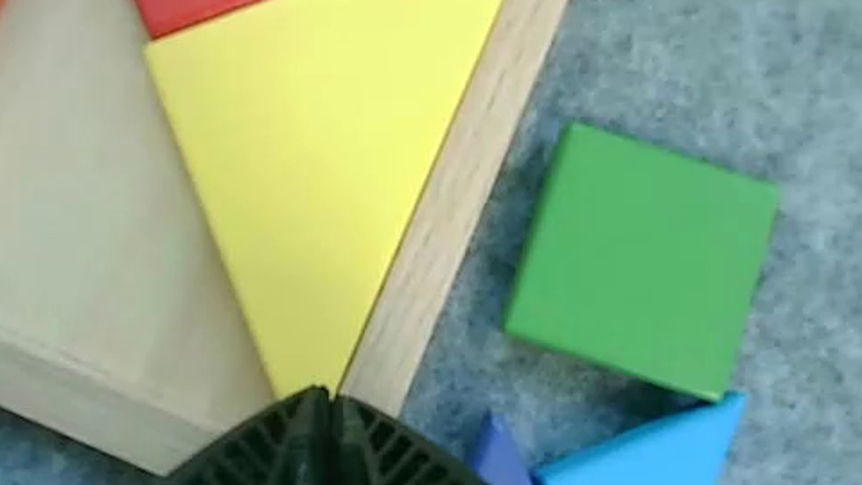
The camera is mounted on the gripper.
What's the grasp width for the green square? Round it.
~0.04 meters
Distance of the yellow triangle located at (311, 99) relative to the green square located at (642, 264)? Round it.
~0.06 meters
